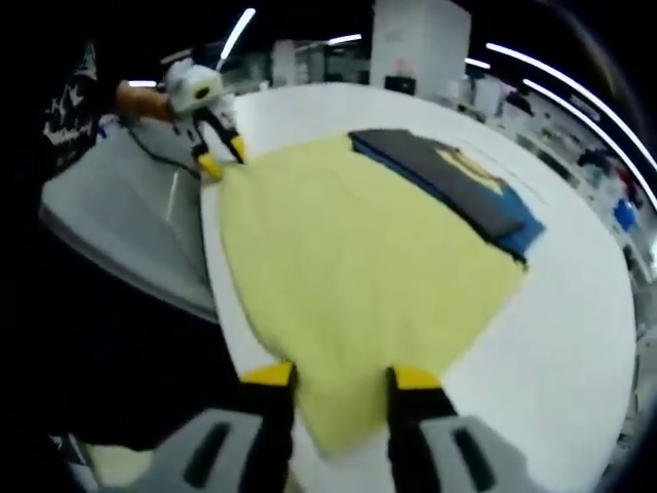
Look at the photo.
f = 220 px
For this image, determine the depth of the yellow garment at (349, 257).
approx. 6.7 inches
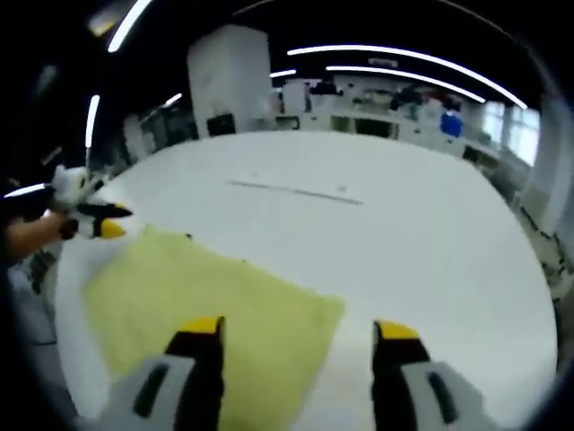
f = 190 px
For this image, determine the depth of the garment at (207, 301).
approx. 6.6 inches
